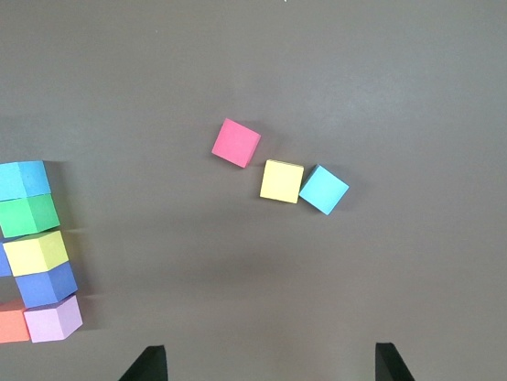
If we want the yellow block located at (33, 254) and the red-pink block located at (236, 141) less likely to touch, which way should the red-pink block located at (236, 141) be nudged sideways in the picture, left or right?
Right
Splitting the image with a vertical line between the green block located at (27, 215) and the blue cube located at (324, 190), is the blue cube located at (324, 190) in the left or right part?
Right
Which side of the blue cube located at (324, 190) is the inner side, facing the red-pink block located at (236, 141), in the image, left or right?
Left
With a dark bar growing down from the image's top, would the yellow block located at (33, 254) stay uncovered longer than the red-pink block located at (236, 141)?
Yes
